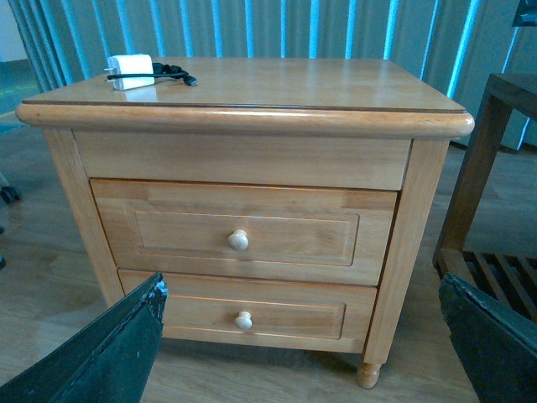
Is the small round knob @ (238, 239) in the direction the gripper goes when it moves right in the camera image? no
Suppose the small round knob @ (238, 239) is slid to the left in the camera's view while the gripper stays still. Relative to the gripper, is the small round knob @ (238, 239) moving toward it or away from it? away from it
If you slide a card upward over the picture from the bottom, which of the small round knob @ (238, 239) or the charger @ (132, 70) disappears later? the charger
